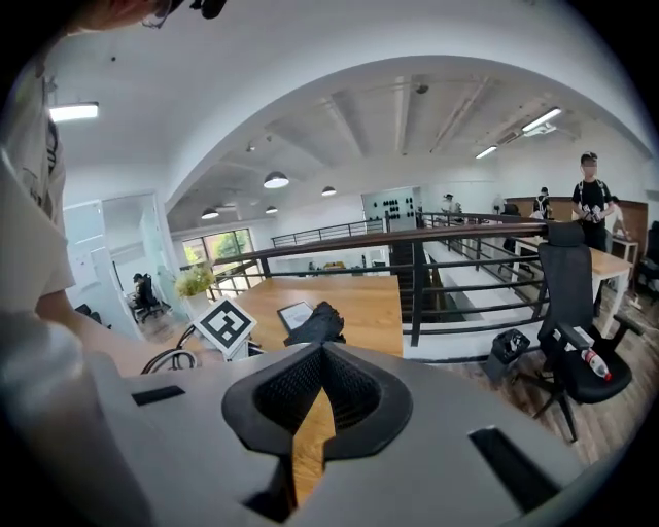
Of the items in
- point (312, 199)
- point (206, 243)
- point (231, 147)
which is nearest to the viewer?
point (231, 147)

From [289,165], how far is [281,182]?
2.565 m

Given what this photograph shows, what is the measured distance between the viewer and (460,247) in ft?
9.271

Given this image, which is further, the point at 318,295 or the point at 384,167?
the point at 384,167

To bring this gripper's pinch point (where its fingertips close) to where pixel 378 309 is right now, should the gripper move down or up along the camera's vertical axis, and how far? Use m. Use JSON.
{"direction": "down", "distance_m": 0.134}

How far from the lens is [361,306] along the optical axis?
2.127 feet

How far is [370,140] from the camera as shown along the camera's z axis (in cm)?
427.8

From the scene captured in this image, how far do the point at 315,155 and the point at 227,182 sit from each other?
3.271 metres

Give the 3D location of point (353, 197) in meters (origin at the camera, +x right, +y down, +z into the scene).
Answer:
(1.154, -3.037, 6.748)

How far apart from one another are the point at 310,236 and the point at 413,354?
717.5cm

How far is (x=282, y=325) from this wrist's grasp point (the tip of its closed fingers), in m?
0.571

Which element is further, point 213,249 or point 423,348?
point 213,249

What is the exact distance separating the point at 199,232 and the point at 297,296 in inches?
227.52

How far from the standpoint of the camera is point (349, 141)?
416.2cm

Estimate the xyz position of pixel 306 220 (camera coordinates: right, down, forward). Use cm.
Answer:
(-109.9, -212.2, 753.7)

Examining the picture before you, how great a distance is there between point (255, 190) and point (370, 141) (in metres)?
4.933

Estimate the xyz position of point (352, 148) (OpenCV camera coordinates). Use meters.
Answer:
(0.845, -4.007, 4.683)

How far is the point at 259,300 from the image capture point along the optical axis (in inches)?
34.28

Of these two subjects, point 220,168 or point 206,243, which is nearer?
point 220,168

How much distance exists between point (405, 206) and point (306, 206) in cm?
487.8

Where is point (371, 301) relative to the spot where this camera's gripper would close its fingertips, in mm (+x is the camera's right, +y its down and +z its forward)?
(199, 116, 568)

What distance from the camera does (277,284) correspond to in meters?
1.068

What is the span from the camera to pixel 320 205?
7.144 meters

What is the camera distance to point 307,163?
4.984m

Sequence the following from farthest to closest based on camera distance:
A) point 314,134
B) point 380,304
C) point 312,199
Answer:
point 312,199
point 314,134
point 380,304

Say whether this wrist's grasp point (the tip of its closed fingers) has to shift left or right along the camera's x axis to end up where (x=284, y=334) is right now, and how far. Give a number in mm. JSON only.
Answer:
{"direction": "left", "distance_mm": 161}

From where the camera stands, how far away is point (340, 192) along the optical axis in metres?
6.492
